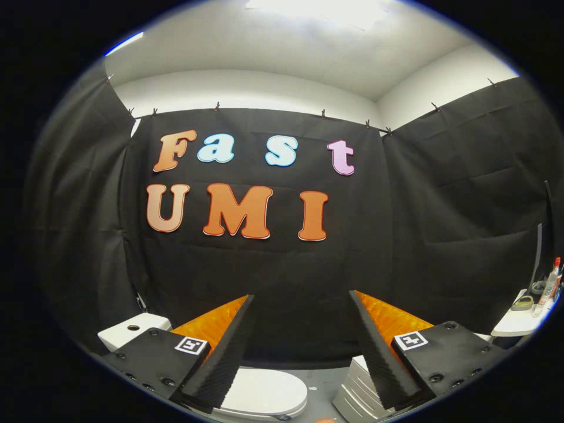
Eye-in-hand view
Operator: I need the actual distance from point (x=234, y=257) to point (x=372, y=111), not the on-screen one.
A) 239.0 in
B) 68.9 in
C) 128.3 in
Robot: C
Operator: Of point (x=265, y=217) and point (x=395, y=108), is the latter farther from the camera?
A) No
B) Yes
Robot: B
Operator: Next, the distance between point (x=302, y=99) and point (x=148, y=211).
A) 160.6 in
B) 100.8 in
Robot: B
Operator: Report the depth value at point (x=302, y=99).
A) 358.3 in
B) 93.8 in
C) 229.2 in
D) 146.6 in
Robot: B
